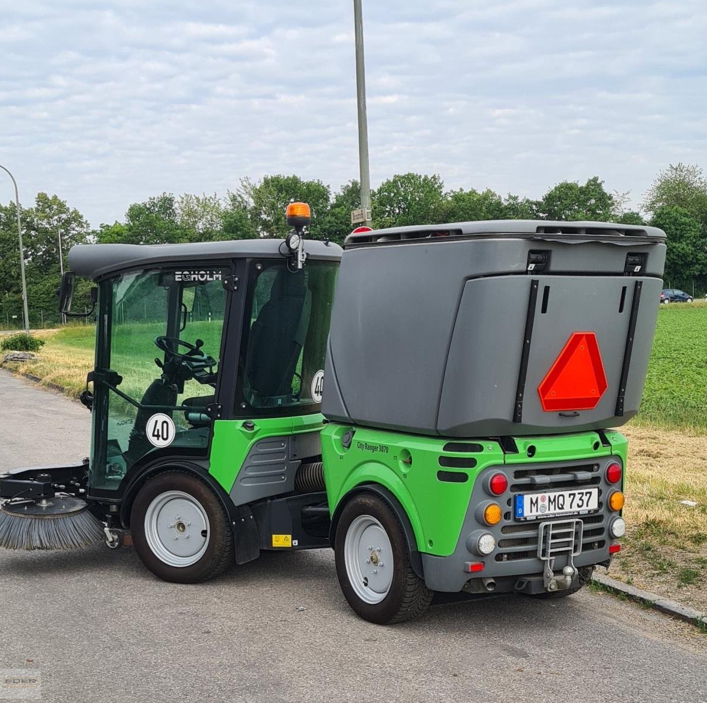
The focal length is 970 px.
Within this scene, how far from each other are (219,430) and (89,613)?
132 cm

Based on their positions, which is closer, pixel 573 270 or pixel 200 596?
pixel 573 270

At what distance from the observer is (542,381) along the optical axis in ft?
16.5

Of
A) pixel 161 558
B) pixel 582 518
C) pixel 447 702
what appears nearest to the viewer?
pixel 447 702

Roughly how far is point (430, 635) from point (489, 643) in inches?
12.7

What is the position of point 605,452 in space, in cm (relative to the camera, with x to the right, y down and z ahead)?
(140, 56, 541)

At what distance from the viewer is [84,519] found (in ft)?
21.4

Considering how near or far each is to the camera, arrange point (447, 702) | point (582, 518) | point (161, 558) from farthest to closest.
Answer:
point (161, 558) > point (582, 518) > point (447, 702)

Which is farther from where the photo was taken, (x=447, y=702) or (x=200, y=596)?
(x=200, y=596)

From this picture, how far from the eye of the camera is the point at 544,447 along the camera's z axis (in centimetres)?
513

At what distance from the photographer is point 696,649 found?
5.13m

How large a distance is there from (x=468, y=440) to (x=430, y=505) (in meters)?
0.38

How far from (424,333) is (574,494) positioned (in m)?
1.20

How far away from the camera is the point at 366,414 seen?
5.45 m

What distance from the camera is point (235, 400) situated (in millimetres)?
6106

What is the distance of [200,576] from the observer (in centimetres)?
615

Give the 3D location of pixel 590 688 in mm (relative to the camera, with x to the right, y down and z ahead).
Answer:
(1085, 1547, 4493)

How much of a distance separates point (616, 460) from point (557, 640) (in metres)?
1.04

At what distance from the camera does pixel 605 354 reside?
17.1 feet

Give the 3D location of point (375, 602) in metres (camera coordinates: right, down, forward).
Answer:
(0.12, 1.39, 5.39)

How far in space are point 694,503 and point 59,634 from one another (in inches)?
211

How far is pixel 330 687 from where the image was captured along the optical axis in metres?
4.46
